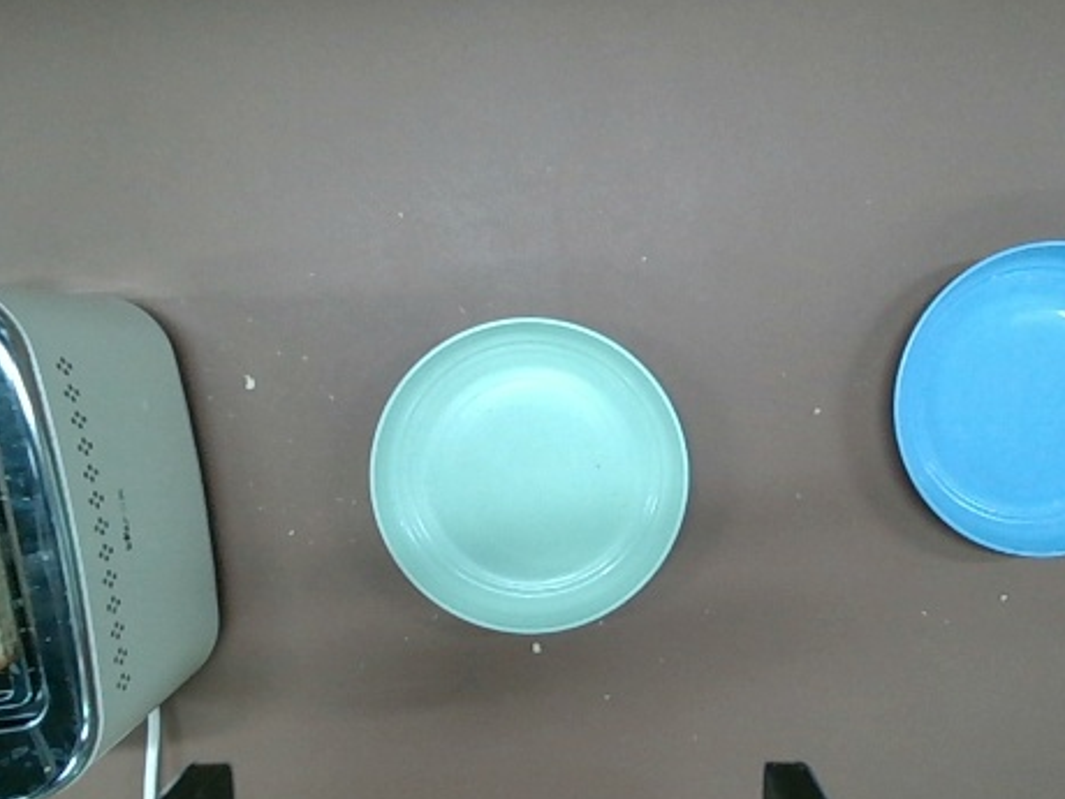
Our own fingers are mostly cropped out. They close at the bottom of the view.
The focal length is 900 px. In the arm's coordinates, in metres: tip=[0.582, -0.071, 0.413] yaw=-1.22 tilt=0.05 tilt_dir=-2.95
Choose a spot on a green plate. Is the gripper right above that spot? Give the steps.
Green plate: at (529, 455)
Where the gripper would land: (547, 454)
Error right in the picture ≈ -0.012 m
Error up in the picture ≈ 0.000 m
Picture right, in the arm's axes = (cos(yaw), sin(yaw)) = (cos(-1.22), sin(-1.22)) = (0.344, -0.939)
Picture up, in the arm's axes = (-sin(yaw), cos(yaw)) = (0.939, 0.344)
Move = error right × picture right + error up × picture up = -0.012 × (0.344, -0.939) + 0.000 × (0.939, 0.344) = (-0.004, 0.011) m
Target = tip + move = (0.582, -0.071) + (-0.004, 0.011) = (0.578, -0.060) m
Length of the move = √((-0.004)² + 0.011²) = 0.012 m
Lined up (within 0.02 m)? 0.012 < 0.02, so yes
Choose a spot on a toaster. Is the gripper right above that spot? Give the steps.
Toaster: at (65, 392)
Where the gripper would land: (547, 454)
Error right in the picture ≈ -0.226 m
Error up in the picture ≈ 0.056 m
Picture right, in the arm's axes = (cos(yaw), sin(yaw)) = (cos(-1.22), sin(-1.22)) = (0.344, -0.939)
Picture up, in the arm's axes = (-sin(yaw), cos(yaw)) = (0.939, 0.344)
Move = error right × picture right + error up × picture up = -0.226 × (0.344, -0.939) + 0.056 × (0.939, 0.344) = (-0.025, 0.231) m
Target = tip + move = (0.582, -0.071) + (-0.025, 0.231) = (0.557, 0.160) m
Length of the move = √((-0.025)² + 0.231²) = 0.232 m
Lined up (within 0.02 m)? 0.232 ≥ 0.02, so no
